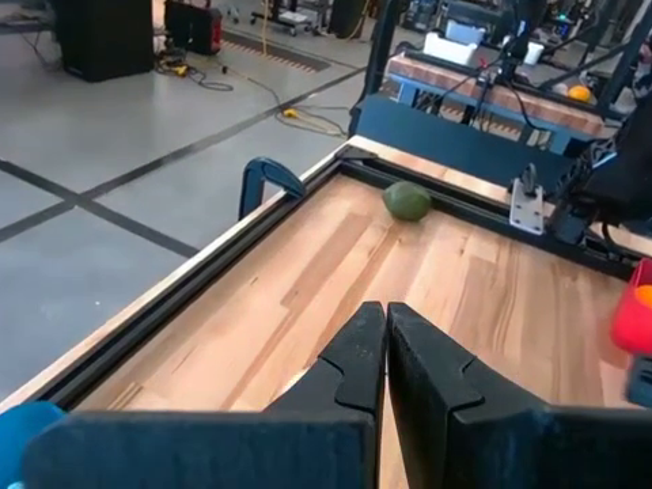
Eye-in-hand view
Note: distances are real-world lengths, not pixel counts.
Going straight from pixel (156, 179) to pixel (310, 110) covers 1.64 m.
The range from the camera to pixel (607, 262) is 0.62 m.
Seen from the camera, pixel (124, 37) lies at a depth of 3.29 m.
